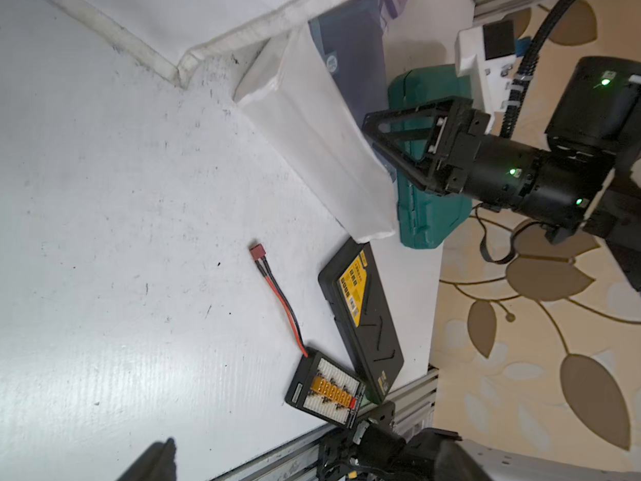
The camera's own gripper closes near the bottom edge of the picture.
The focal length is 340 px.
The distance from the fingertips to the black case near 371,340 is 40.3cm.
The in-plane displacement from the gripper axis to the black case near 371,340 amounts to 9.2cm right and 21.9cm down.
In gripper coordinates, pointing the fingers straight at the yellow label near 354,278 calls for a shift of 6.2cm right and 12.3cm down.
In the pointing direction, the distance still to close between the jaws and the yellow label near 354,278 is 31.9cm.
